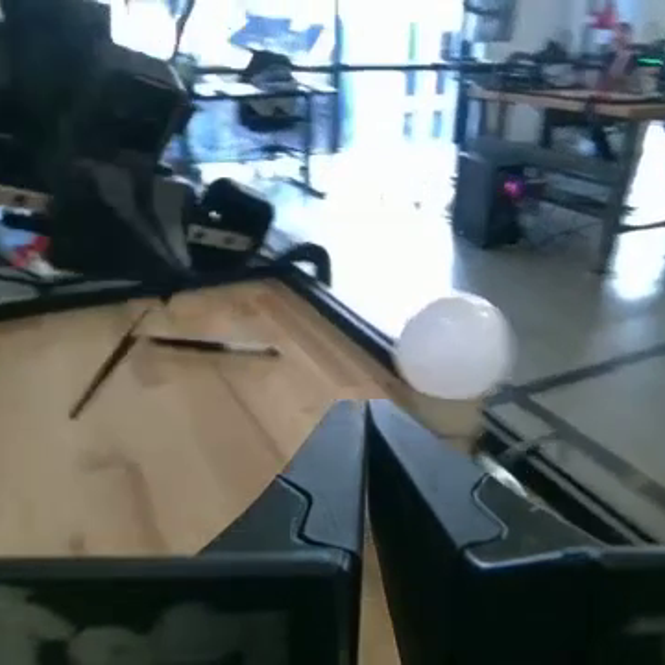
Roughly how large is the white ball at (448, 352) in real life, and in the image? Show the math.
Actual size ≈ 5.8 cm
Edge pixels: (402, 376), (506, 324)
Size in pixels = √((506 − 402)² + (376 − 324)²) = 116 px
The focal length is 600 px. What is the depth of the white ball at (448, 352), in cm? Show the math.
Depth = focal length × actual size / size in pixels = 600 × 5.8 / 116 = 30.0 cm
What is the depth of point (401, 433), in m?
0.089
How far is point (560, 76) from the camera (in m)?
3.464
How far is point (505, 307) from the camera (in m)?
2.750
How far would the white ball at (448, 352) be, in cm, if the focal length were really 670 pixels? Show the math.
Depth = focal length × actual size / size in pixels = 670 × 5.8 / 116 = 33.5 cm
